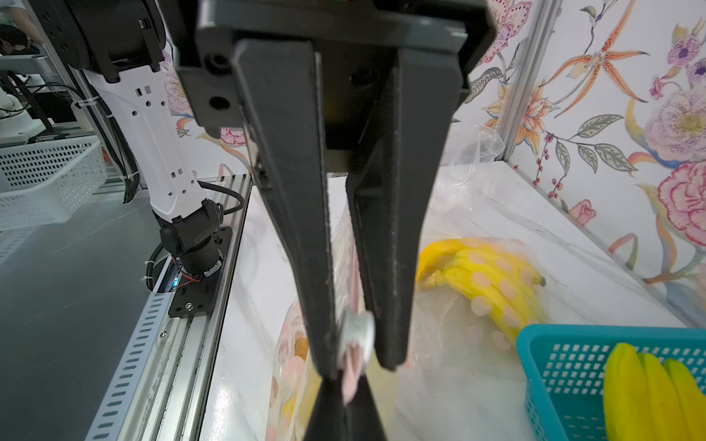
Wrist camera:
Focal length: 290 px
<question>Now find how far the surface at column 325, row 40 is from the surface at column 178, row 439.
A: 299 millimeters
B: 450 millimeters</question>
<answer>B</answer>
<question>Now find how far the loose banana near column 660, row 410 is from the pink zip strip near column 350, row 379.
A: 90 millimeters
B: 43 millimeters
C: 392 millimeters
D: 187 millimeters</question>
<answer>C</answer>
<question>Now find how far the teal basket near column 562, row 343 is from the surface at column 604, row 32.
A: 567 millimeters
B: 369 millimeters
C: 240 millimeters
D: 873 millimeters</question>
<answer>A</answer>
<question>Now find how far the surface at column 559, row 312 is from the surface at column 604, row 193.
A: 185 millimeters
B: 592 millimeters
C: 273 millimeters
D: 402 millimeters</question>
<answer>C</answer>
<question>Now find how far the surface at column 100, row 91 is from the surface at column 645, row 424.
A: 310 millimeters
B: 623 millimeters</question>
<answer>B</answer>
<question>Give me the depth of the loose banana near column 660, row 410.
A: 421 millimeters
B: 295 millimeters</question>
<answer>B</answer>
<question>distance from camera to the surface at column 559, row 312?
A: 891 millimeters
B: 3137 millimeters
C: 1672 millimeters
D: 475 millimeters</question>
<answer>D</answer>
